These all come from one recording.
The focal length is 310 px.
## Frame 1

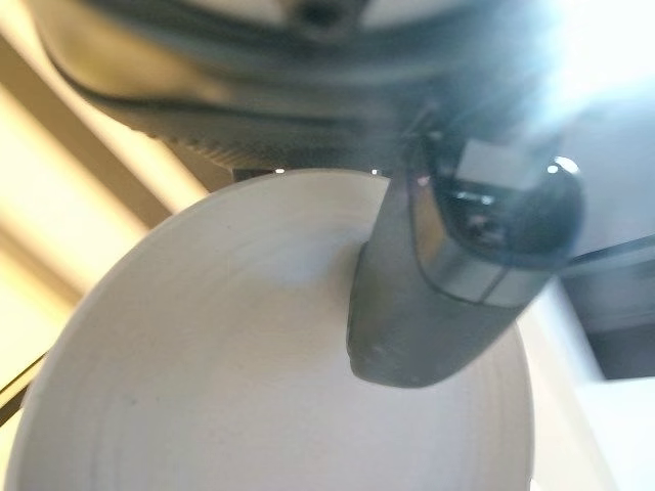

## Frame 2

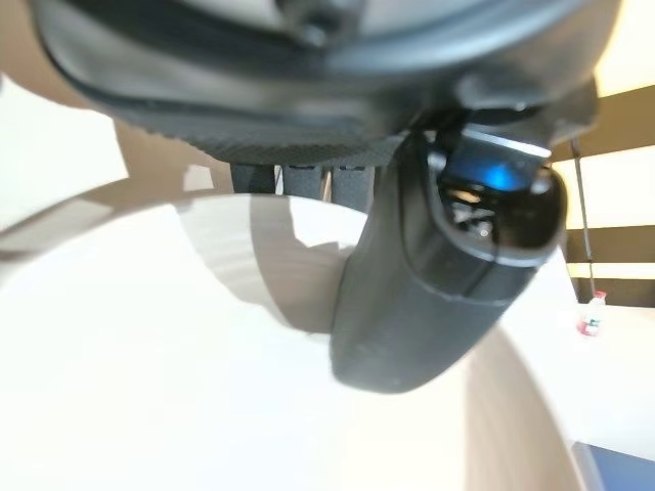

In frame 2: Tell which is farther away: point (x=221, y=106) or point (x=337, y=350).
It's point (x=337, y=350).
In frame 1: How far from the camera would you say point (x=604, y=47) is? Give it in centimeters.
29.7 cm from the camera.
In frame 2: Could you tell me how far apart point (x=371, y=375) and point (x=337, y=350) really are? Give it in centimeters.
About 1.2 cm.
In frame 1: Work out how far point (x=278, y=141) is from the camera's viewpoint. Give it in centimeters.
Roughly 6.6 cm.
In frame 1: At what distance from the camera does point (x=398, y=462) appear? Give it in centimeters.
Approximately 11.1 cm.
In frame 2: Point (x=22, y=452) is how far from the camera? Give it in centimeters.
It's roughly 8.2 cm from the lens.
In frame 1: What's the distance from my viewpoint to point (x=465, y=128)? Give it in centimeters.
It's 5.4 cm away.
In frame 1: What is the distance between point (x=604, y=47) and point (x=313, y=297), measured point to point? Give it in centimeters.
41.1 cm or so.
